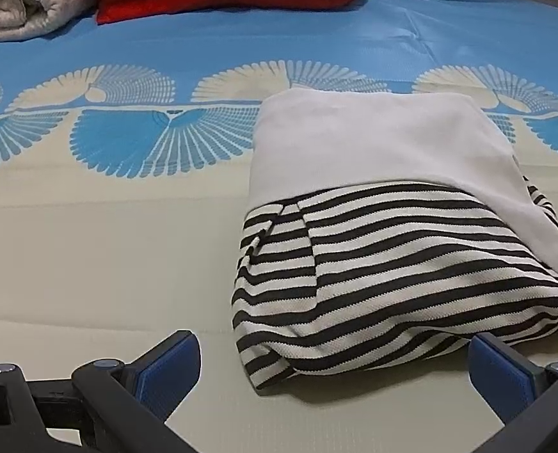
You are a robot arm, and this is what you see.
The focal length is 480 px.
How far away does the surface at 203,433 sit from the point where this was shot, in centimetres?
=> The camera is 28.5cm from the surface at 203,433.
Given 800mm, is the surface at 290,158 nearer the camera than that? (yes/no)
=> Yes
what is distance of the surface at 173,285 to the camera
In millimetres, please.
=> The camera is 386mm from the surface at 173,285.
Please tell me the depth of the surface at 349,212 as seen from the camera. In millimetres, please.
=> The depth is 331mm.
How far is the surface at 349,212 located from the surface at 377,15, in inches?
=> I get 29.3in.
